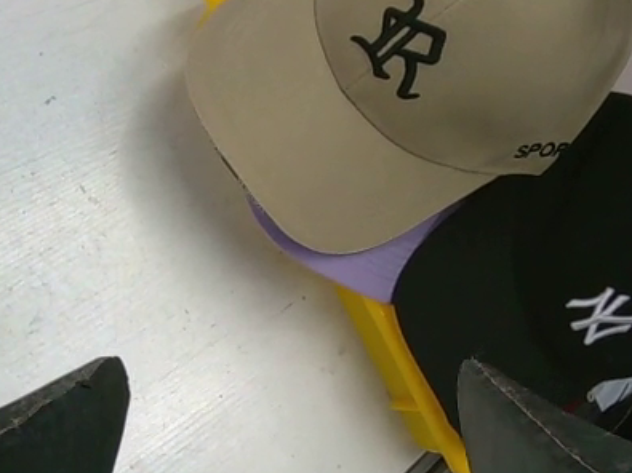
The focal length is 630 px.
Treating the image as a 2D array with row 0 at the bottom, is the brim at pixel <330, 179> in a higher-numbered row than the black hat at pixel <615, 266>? Yes
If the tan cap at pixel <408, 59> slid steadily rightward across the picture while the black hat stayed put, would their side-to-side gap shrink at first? Yes
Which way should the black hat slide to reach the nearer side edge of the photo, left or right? Right
